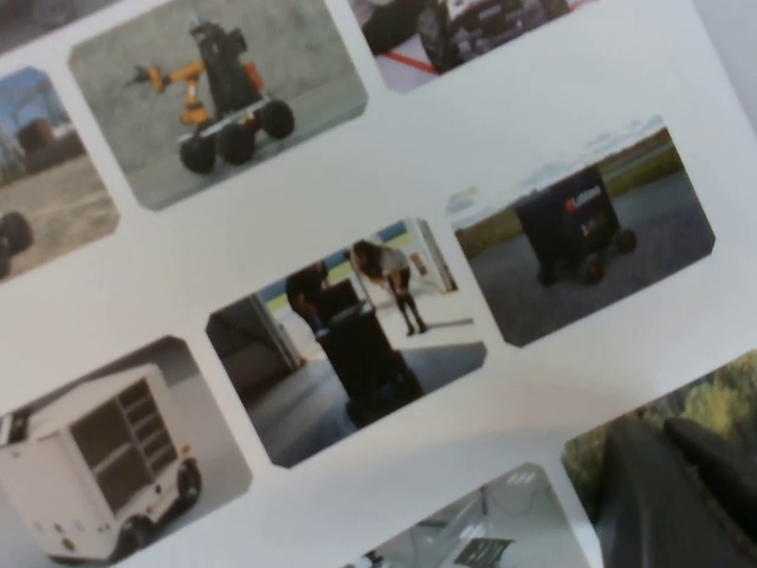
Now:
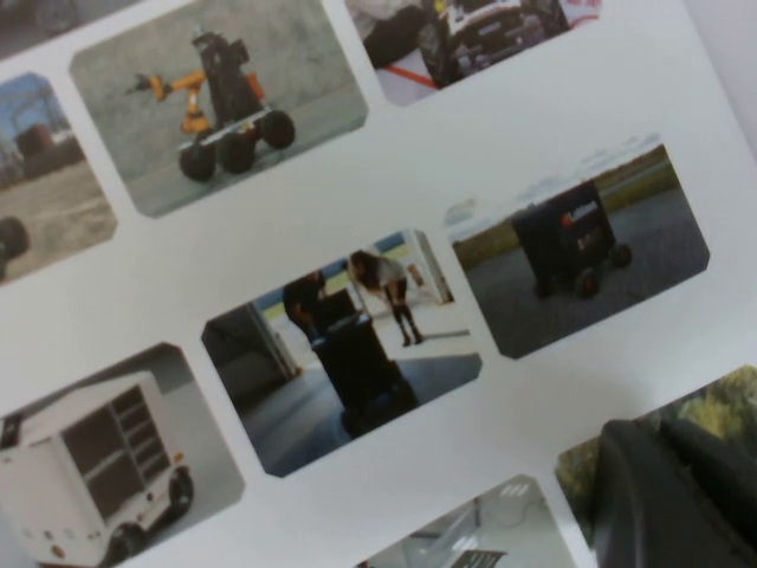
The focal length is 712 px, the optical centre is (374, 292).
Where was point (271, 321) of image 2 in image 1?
[274, 312]
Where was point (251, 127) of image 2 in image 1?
[250, 117]
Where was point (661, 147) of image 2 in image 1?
[664, 129]
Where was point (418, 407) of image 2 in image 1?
[423, 396]
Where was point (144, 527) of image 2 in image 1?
[153, 519]
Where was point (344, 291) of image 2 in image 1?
[347, 281]
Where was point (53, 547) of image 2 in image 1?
[64, 540]
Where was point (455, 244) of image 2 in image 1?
[458, 232]
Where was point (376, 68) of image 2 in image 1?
[375, 54]
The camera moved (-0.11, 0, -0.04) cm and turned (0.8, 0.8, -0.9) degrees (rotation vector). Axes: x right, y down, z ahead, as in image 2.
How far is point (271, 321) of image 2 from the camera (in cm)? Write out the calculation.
Match in image 1: (274, 312)
Lens distortion: small
Without the rotation = (274, 312) rotated by (-0.8, -0.8, 0.9) degrees = (263, 320)
Shift in x = 263 - 271 = -8 px, too small to triangulate
Depth ≈ 11.9 cm
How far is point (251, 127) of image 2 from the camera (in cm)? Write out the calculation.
Match in image 1: (250, 117)
Lens distortion: small
Without the rotation = (250, 117) rotated by (-0.8, -0.8, 0.9) degrees = (243, 125)
Shift in x = 243 - 251 = -8 px, too small to triangulate
Depth ≈ 11.8 cm
